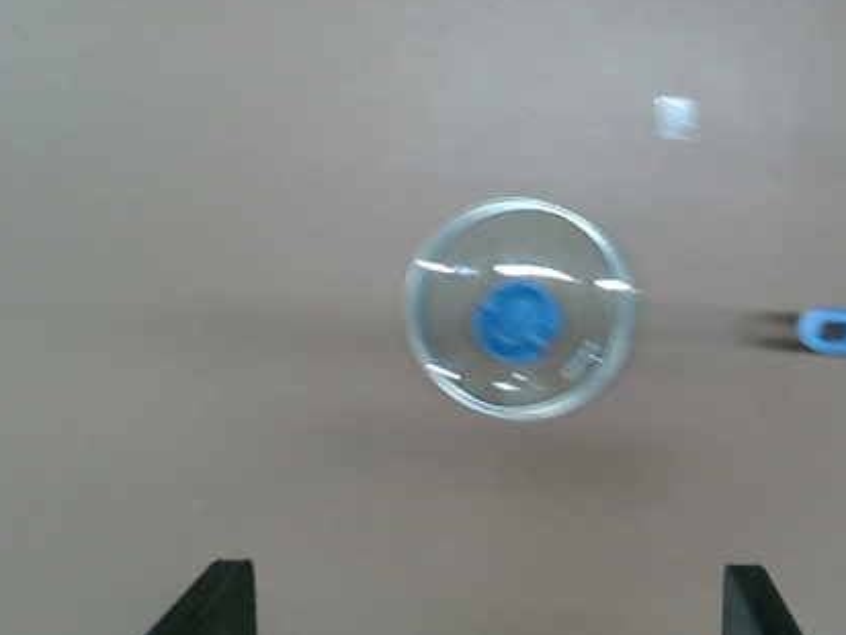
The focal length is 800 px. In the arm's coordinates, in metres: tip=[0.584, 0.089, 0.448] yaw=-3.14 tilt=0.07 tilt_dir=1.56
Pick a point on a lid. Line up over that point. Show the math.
Lid: pixel (525, 312)
Going straight down, the gripper lands at: (530, 269)
Error right in the picture ≈ -0.003 m
Error up in the picture ≈ -0.022 m
Picture right, in the arm's axes = (cos(yaw), sin(yaw)) = (cos(-3.14), sin(-3.14)) = (-1.000, -0.002)
Picture up, in the arm's axes = (-sin(yaw), cos(yaw)) = (0.002, -1.000)
Move = error right × picture right + error up × picture up = -0.003 × (-1.000, -0.002) + (-0.022) × (0.002, -1.000) = (0.003, 0.022) m
Target = tip + move = (0.584, 0.089) + (0.003, 0.022) = (0.587, 0.111) m
Distance to move = √(0.003² + 0.022²) = 0.022 m
Lined up to begin with (within 0.02 m)? 0.022 ≥ 0.02, so no
